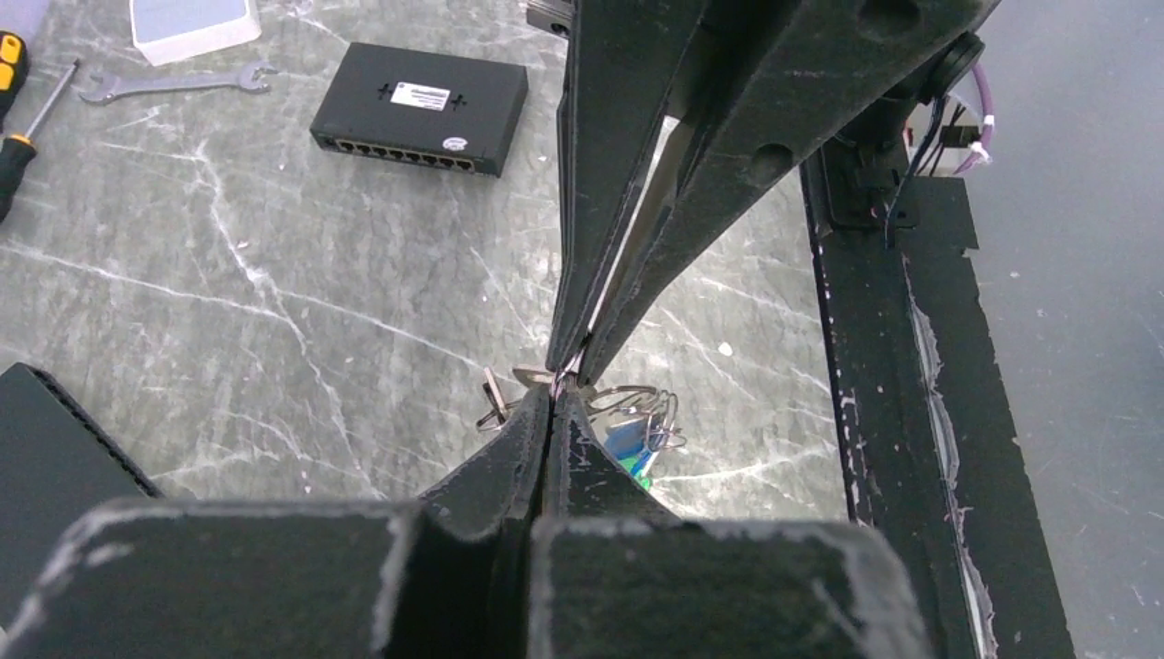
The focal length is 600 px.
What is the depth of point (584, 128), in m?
0.111
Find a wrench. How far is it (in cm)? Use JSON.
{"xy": [114, 88], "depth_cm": 52.8}
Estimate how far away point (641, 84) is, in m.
0.102
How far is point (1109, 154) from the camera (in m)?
0.484
